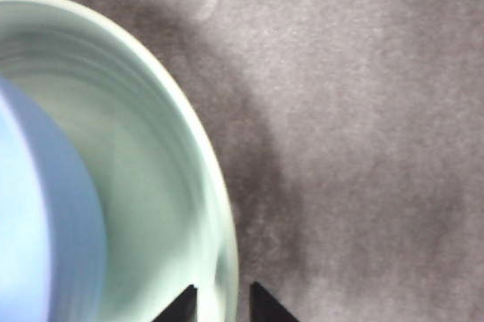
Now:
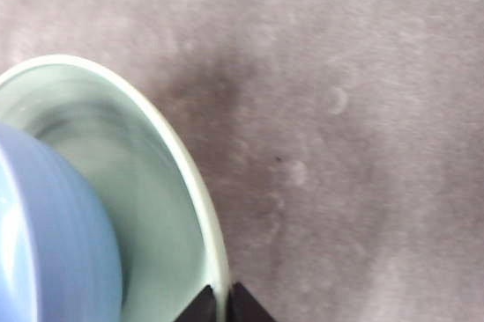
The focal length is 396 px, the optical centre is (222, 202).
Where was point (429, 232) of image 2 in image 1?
[307, 181]
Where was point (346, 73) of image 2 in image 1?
out of view
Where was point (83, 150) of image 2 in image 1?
out of view
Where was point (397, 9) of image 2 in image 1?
out of view
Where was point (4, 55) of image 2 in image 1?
out of view
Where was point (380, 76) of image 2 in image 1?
out of view
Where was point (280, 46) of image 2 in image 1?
out of view
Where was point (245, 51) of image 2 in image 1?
out of view
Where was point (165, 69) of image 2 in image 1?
out of view
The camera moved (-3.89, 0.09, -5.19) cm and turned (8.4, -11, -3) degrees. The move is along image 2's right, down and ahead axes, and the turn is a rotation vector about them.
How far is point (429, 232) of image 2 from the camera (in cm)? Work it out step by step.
Match in image 1: (307, 181)
Lens distortion: small
With the camera's turn undone = (307, 181) rotated by (-8.4, 11, 3) degrees = (391, 247)
Disparity in x = 391 - 429 = -38 px
Pixels from centre = 391 - 222 = 169 px
Depth = (focal length · move right - pixels from centre · move ahead) / disparity = (396 · (-3.89) - 169 · (-5.19)) / (-38) = (-1540.44 - (-877.11)) / (-38) = -663.33 / (-38) = 17.5 cm
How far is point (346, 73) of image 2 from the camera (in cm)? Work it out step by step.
Match in image 1: out of view, so can't triangulate
Depth ≈ 21.3 cm
